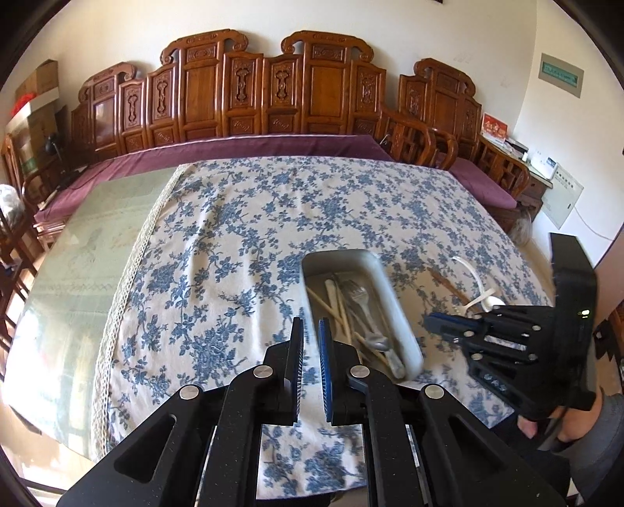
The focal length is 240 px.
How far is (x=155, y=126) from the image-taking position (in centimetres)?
100.7

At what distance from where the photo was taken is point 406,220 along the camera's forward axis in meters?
0.523

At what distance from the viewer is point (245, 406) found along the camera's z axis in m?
0.061

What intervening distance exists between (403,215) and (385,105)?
3.377 feet

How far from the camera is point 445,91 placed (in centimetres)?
107.3

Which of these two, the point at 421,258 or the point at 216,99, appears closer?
the point at 421,258

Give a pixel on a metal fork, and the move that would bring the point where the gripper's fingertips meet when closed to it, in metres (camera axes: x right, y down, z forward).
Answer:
[360, 298], offset (0.073, 0.015, 0.215)

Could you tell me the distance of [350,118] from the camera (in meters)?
1.174

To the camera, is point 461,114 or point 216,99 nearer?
point 216,99

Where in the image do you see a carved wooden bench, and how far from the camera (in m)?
[273,97], 1.059 m

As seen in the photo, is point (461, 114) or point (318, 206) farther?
point (461, 114)

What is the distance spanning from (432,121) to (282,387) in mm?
1684

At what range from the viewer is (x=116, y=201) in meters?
0.504

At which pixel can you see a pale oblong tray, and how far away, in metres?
(394,308), 0.309 metres

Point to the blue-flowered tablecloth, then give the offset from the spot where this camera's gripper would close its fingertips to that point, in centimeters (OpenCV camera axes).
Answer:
(234, 253), offset (-13.6, -5.5, 27.7)

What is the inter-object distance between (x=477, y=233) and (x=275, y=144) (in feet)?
3.138

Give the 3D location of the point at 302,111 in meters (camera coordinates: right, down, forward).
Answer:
(-0.053, -0.847, 1.127)

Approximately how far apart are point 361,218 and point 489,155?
1.457 meters

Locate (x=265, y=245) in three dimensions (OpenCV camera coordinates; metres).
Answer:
(-0.084, -0.035, 0.428)

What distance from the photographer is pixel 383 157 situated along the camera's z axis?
1040mm

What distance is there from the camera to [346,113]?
3.797ft
